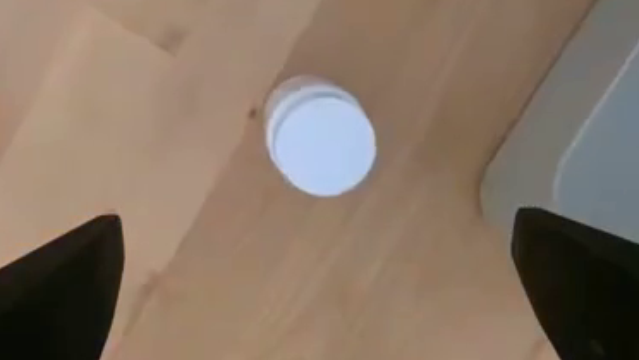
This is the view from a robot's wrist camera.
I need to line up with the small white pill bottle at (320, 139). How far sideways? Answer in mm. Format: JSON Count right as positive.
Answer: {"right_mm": 9}
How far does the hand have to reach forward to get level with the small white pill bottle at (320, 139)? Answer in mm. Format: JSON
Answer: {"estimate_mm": 84}
